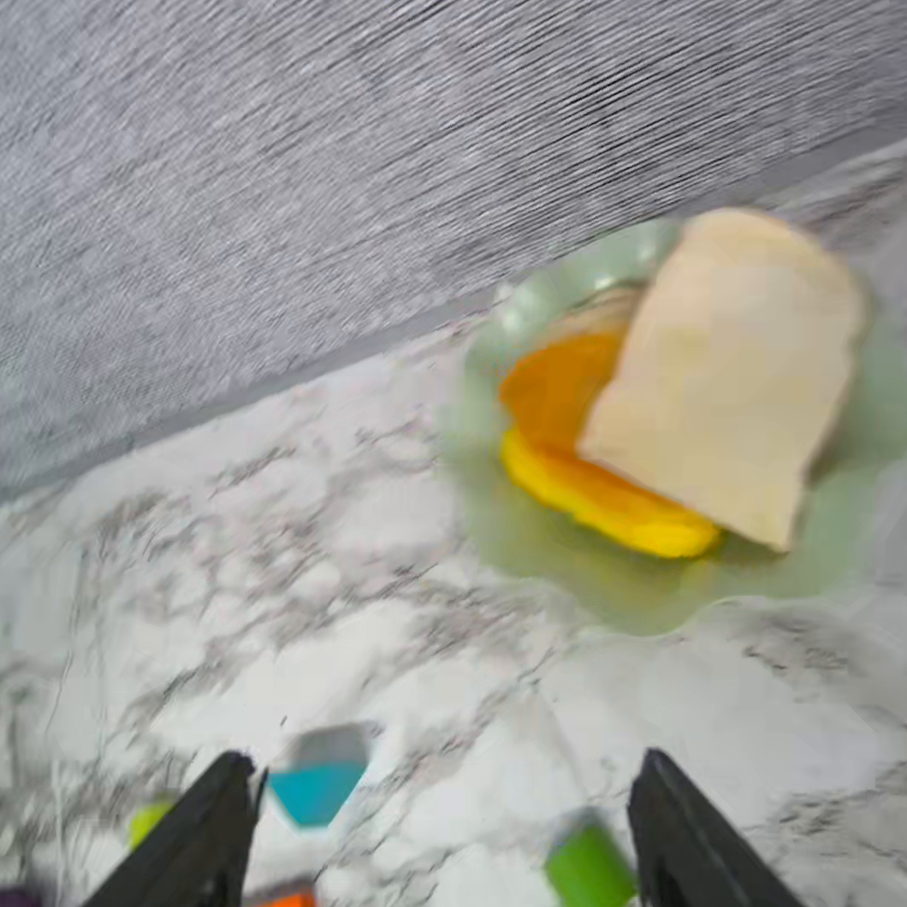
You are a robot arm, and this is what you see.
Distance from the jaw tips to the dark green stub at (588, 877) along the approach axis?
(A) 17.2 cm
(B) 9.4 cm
(B) 9.4 cm
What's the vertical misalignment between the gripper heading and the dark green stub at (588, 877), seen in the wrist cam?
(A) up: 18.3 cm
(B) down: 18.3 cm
(B) down: 18.3 cm
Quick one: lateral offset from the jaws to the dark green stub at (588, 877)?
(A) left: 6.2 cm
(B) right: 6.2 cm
(B) right: 6.2 cm
